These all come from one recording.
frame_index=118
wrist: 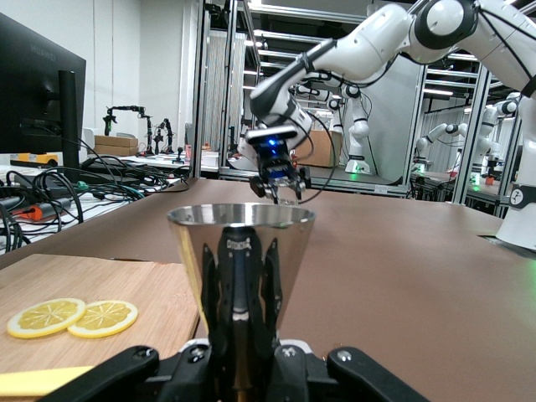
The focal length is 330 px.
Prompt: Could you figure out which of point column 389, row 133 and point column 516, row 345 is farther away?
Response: Point column 389, row 133

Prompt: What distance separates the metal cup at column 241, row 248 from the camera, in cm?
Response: 9.7 centimeters

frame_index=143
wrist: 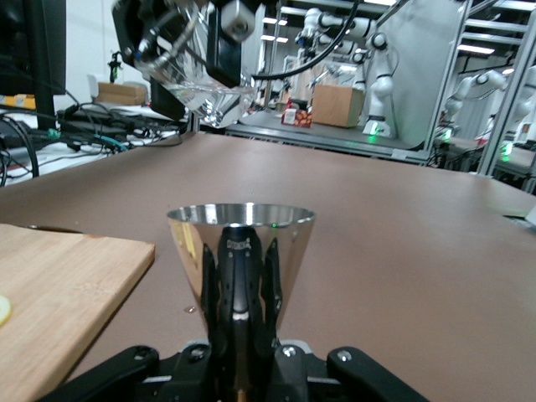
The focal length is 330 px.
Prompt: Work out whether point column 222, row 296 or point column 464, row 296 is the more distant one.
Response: Point column 464, row 296

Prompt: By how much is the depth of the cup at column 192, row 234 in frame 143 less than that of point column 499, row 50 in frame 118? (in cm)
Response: 53.6 centimeters

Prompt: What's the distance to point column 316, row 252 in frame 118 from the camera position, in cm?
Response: 59.5 centimeters

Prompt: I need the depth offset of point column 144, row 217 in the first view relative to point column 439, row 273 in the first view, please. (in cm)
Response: 17.0 centimeters

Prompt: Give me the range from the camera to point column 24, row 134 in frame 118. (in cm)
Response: 82.4 centimeters

